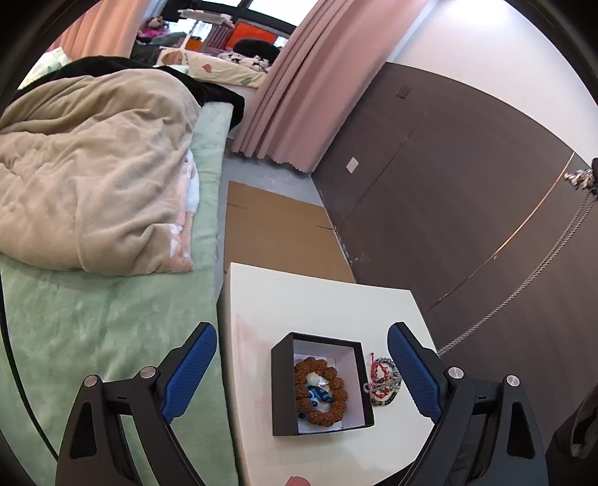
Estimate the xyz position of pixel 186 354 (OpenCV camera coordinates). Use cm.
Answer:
(-4.6, 3.8, 7.8)

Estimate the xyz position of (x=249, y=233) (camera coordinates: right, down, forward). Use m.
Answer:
(-0.246, -0.130, 1.084)

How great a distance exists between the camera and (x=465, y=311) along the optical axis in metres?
0.660

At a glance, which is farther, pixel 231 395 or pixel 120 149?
pixel 120 149

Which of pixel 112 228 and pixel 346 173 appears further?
pixel 346 173

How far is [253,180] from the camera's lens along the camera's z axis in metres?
1.422

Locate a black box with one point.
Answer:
(278, 392)

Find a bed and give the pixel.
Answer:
(93, 317)

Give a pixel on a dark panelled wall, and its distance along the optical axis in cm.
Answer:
(467,209), 70.4 cm

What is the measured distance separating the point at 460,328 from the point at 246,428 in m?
0.794

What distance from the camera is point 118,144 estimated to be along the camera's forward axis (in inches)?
10.62

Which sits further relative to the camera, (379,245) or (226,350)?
(379,245)

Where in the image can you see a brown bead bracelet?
(336, 405)

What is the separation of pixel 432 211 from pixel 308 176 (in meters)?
1.222

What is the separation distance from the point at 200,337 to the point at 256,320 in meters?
0.214

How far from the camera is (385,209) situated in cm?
110.6

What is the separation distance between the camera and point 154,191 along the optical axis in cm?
30.1

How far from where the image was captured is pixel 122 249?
212 millimetres

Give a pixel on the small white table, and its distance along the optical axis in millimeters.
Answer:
(299,299), 363 millimeters

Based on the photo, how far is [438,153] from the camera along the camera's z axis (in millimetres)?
827

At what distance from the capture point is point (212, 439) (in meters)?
0.176

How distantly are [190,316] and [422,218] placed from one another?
0.958m
